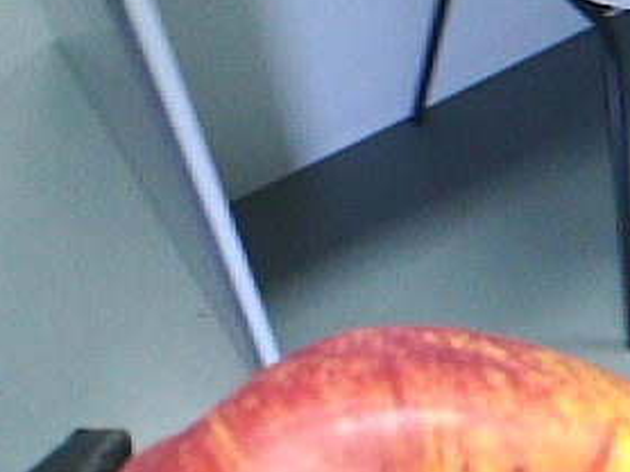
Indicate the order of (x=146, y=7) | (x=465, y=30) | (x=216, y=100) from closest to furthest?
1. (x=146, y=7)
2. (x=216, y=100)
3. (x=465, y=30)

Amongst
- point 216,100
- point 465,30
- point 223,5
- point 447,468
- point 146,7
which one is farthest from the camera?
point 465,30

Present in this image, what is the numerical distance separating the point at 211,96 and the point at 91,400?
42.4 centimetres

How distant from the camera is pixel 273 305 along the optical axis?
1540 mm

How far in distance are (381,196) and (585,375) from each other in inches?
59.80

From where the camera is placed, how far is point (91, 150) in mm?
1746

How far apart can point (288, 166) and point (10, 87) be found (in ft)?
1.657

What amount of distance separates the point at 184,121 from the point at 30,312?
645mm

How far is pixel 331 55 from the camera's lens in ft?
4.975

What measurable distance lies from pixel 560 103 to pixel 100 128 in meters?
0.707

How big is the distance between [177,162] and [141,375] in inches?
18.99

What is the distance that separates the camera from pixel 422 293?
1513 mm

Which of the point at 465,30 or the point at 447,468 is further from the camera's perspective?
the point at 465,30

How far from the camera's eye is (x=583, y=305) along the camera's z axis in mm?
1469

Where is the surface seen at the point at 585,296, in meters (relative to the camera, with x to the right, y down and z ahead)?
(0.363, 0.081, 1.475)

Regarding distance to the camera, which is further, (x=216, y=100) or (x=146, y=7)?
(x=216, y=100)

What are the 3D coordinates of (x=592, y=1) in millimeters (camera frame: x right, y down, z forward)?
(291, -247, 1155)

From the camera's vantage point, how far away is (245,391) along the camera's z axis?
10.7 centimetres

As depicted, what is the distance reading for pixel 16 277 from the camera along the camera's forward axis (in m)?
1.627

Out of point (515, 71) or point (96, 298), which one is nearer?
point (96, 298)

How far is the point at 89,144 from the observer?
1.756 m

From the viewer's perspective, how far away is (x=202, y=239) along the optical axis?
1.253m

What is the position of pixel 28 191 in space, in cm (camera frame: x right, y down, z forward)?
(-42.1, -6.5, 171.6)
